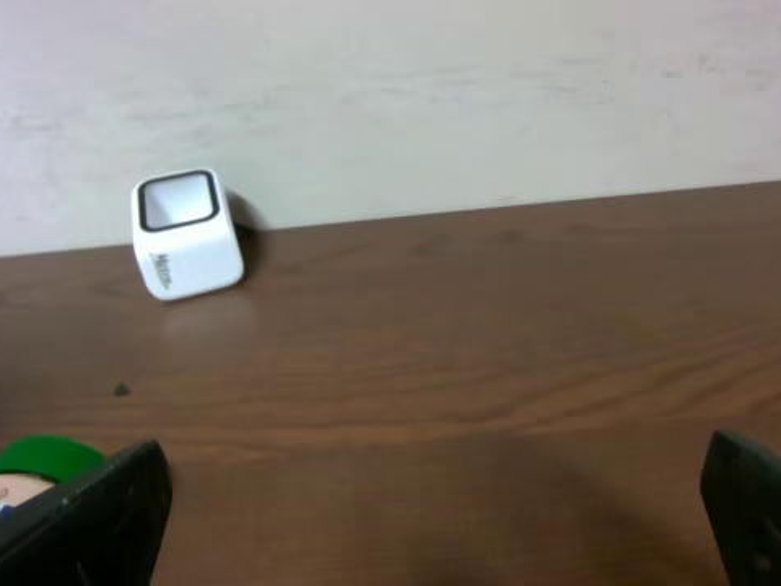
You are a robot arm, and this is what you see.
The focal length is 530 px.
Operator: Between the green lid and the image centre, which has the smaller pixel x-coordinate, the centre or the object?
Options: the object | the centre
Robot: the object
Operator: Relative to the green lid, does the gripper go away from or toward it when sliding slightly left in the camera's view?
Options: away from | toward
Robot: toward
